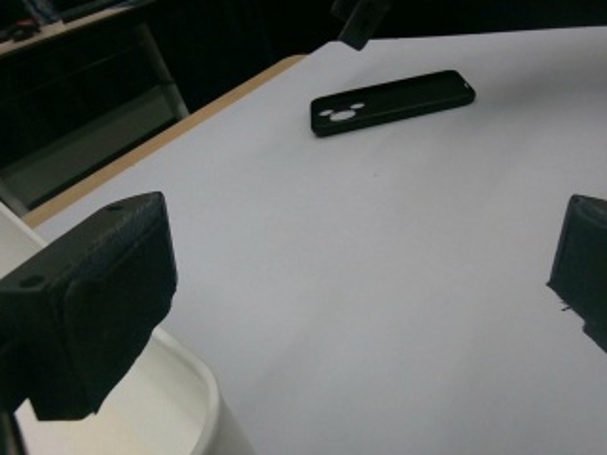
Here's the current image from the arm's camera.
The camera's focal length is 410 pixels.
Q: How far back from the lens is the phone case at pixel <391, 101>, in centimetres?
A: 43.9 cm
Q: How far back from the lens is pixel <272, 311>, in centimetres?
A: 25.0 cm
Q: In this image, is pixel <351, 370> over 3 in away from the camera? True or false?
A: true
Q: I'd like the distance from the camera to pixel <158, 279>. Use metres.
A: 0.087 m
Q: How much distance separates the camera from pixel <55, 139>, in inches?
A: 66.4 in
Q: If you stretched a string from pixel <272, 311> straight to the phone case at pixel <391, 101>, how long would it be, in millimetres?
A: 289 mm
